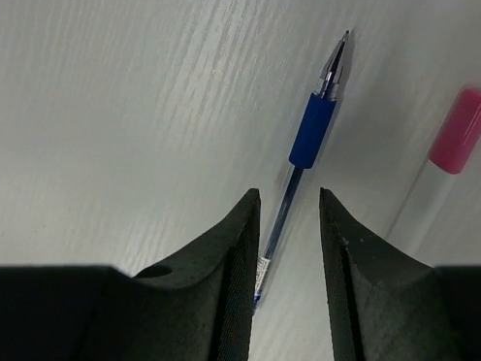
Prompt: If the white pen at (460, 133) were moved halfway toward the blue pen at (312, 128), would it then be right of the blue pen at (312, 128) in the camera's view?
Response: yes

Prompt: In this photo, which edge of the blue pen at (312, 128) faces toward the white pen at (460, 133): right or left?
Response: right

